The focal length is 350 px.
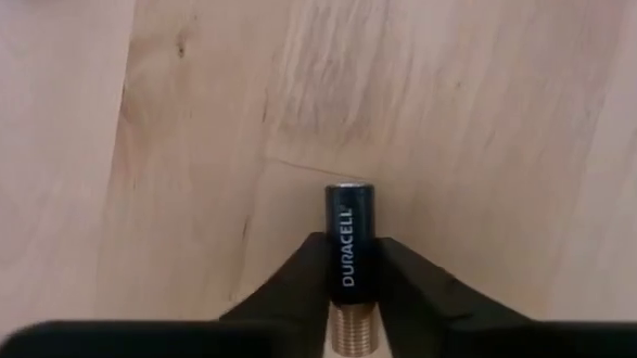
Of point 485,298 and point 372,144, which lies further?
point 372,144

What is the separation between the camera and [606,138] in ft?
0.301

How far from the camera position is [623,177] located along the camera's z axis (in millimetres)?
92

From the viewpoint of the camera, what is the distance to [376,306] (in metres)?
0.094

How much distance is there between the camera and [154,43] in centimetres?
10.0

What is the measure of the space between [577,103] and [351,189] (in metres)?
0.065

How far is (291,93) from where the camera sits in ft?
0.321

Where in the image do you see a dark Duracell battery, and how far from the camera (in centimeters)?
(351, 211), 8.7 centimeters

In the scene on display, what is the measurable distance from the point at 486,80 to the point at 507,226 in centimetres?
4.0

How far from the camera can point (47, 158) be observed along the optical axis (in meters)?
0.105

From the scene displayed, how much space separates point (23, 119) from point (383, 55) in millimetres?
106

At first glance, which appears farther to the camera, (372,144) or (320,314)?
(372,144)

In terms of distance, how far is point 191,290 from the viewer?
0.342 ft

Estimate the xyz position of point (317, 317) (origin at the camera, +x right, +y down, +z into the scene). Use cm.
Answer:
(0.0, 2.6, 6.6)

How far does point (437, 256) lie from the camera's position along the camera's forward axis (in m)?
0.097

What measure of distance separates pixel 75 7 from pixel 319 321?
0.108 metres

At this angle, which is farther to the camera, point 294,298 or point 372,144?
point 372,144

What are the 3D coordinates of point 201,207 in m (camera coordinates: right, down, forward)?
(-0.034, 0.008, 0.102)
